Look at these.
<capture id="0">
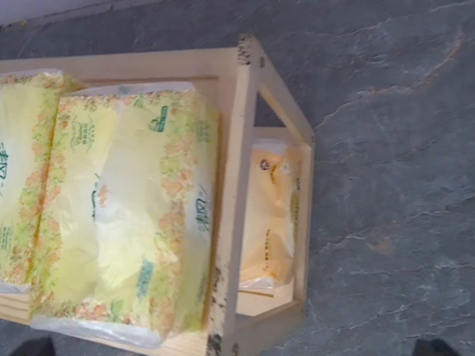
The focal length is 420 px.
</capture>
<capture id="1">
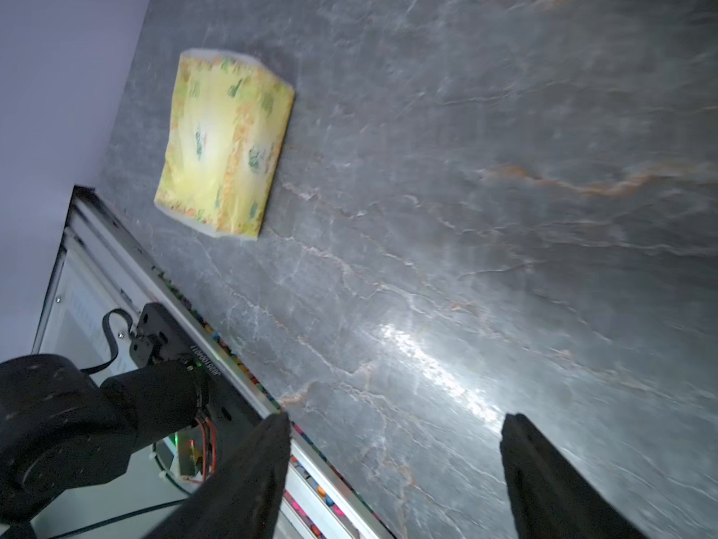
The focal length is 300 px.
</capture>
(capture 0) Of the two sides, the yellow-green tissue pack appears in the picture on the left.
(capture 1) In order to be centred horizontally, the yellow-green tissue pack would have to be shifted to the right.
